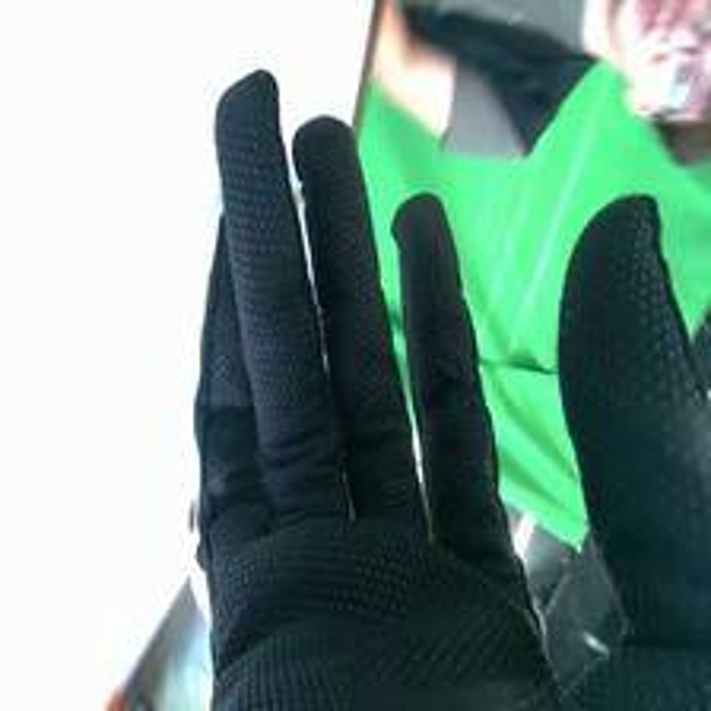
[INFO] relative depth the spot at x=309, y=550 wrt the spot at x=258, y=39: -142 mm
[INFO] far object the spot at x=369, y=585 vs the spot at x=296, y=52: the spot at x=296, y=52
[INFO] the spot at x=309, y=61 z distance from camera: 291 mm
